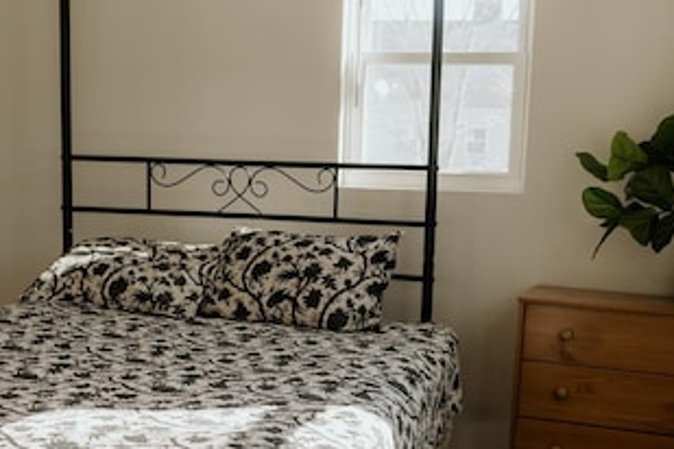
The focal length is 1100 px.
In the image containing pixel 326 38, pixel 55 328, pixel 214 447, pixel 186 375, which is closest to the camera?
pixel 214 447

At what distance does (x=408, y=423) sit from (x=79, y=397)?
2.60 feet

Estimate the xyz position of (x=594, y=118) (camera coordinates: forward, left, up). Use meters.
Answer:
(3.61, -0.83, 0.34)

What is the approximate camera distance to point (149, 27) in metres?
4.01

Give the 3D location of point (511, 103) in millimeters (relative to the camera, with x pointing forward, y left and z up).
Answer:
(3760, -585, 403)

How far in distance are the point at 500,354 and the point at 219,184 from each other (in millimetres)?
1171

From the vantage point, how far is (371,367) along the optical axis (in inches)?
112

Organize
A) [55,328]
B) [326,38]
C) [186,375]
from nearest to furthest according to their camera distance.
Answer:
1. [186,375]
2. [55,328]
3. [326,38]

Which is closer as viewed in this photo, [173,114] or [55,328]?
[55,328]

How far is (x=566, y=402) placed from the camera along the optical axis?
3.26 metres

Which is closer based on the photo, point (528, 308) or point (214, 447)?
point (214, 447)

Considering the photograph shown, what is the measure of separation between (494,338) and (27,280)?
181 centimetres

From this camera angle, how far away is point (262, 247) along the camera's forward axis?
140 inches

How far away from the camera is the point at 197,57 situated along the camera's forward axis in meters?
3.97

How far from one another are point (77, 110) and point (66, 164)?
22 centimetres

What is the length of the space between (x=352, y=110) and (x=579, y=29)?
80 centimetres

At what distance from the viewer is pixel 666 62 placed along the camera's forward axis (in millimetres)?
3540

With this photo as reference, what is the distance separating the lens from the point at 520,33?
3.74m

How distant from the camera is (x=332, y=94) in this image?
3.84 m

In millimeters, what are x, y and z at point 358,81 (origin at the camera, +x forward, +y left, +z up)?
(3861, -74, 492)

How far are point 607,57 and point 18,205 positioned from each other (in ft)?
7.29

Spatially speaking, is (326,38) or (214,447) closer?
(214,447)

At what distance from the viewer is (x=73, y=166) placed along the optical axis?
4.13 m
